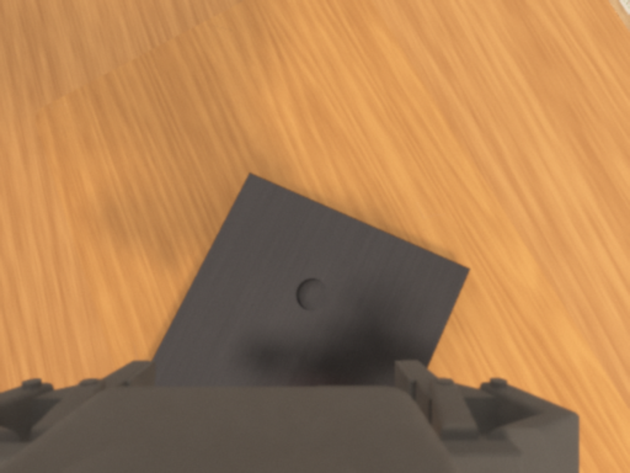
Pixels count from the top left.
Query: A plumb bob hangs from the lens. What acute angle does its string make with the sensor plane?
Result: 76 degrees.
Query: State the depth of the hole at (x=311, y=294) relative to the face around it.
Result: 1 centimetre.
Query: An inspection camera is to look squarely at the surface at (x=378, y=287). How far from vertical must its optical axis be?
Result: 0 degrees.
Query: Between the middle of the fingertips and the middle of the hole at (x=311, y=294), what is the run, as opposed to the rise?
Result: 3 centimetres.
